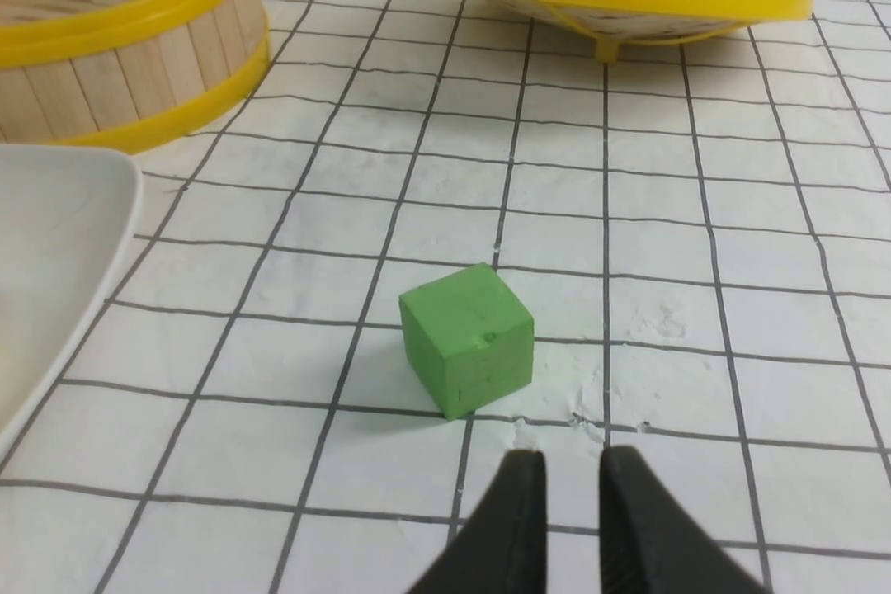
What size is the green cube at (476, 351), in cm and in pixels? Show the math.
True span ≈ 4.7 cm
Edge pixels: (440, 278), (499, 398)
Span in pixels = √((499 - 440)² + (398 - 278)²) = 134 px
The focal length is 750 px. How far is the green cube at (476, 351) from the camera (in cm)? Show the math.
Distance from the camera = focal length · true span / span in pixels = 750 · 4.7 / 134 = 26.3 cm
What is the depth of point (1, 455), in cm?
24.0
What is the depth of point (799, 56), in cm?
47.2
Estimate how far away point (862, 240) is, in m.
0.34
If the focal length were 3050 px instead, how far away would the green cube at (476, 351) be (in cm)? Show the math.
Distance from the camera = focal length · true span / span in pixels = 3050 · 4.7 / 134 = 107.0 cm
